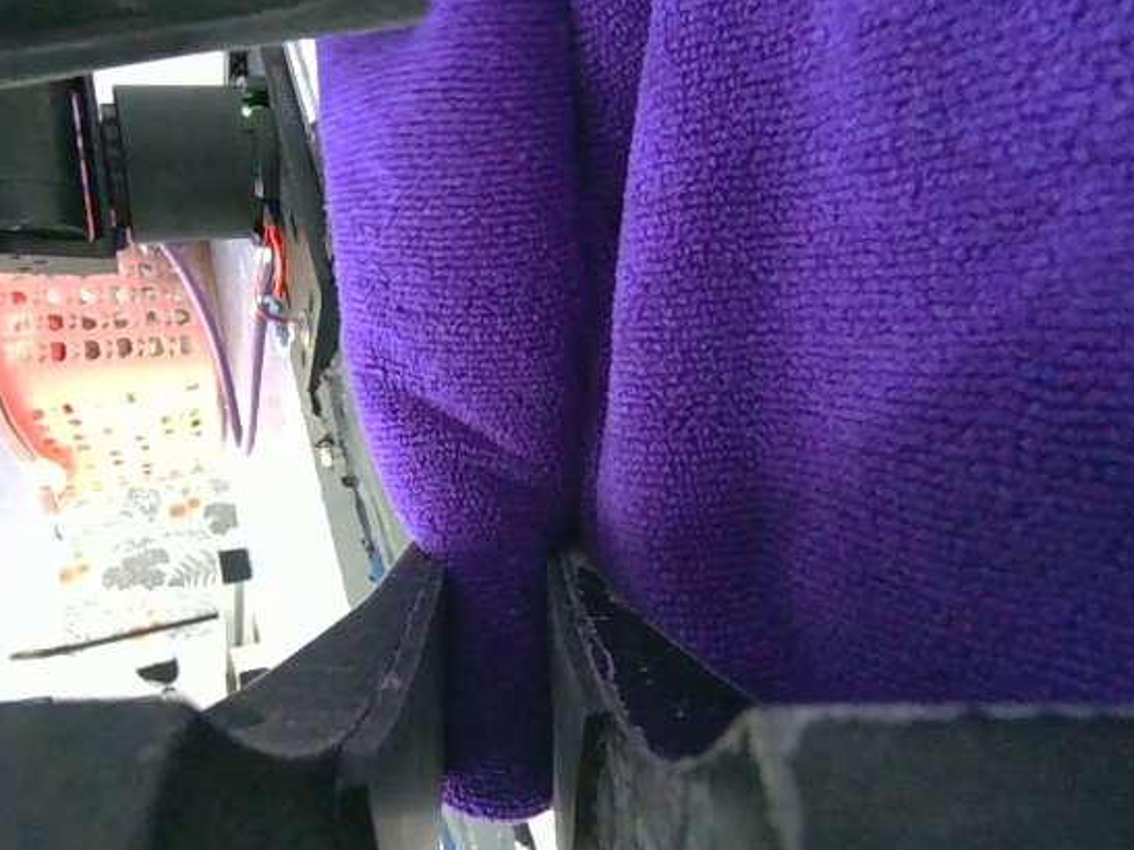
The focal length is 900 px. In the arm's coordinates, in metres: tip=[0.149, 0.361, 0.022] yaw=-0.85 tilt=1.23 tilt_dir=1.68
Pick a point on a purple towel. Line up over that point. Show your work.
Purple towel: at (946, 260)
Where the gripper would land: (531, 534)
Offset right in the image ≈ 0.072 m
Offset up in the image ≈ 0.054 m
Image right, in the arm's axes = (cos(yaw), sin(yaw)) = (cos(-0.85), sin(-0.85)) = (0.660, -0.751)
Image up, in the arm's axes = (-sin(yaw), cos(yaw)) = (0.751, 0.660)
Move = offset right * image right + offset up * image up = 0.072 * (0.660, -0.751) + 0.054 * (0.751, 0.660) = (0.088, -0.018) m
Target = tip + move = (0.149, 0.361) + (0.088, -0.018) = (0.237, 0.343) m
Length of the move = sqrt(0.088^2 + (-0.018)^2) = 0.090 m
Lined up before moving (within 0.02 m)? 0.090 >= 0.02, so no
